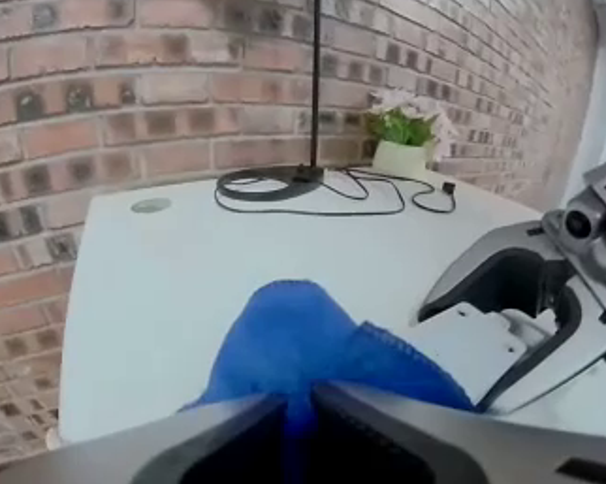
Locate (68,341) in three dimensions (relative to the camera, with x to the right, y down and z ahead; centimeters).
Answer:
(-16.5, 7.0, 15.8)

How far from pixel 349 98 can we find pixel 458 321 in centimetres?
57.1

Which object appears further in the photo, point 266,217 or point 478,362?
point 266,217

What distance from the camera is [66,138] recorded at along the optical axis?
0.344m

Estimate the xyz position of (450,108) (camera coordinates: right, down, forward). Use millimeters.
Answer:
(474, -430, 808)

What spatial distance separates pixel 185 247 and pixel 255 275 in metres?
0.091

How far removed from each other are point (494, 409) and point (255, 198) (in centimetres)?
37.7

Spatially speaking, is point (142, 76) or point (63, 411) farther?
point (142, 76)

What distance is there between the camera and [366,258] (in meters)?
0.299

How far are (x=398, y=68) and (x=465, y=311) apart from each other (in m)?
0.677

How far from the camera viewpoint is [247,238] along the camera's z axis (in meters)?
0.318

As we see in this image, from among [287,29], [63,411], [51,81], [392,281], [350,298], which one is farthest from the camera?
[287,29]

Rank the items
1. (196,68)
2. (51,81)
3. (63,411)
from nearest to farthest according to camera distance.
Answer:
(63,411) → (51,81) → (196,68)

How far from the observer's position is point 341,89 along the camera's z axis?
1.888 ft

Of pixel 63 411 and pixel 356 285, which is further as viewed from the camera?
pixel 356 285

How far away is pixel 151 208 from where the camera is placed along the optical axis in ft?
1.218

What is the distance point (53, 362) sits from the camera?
45.9 centimetres

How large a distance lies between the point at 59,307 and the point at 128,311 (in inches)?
16.32

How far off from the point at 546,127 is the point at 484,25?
118.7cm

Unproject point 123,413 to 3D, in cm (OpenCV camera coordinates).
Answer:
(-9.7, 9.3, 12.3)

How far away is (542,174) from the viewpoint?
1.732m

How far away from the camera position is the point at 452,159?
93.0 centimetres

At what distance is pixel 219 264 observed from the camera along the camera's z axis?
0.266 metres
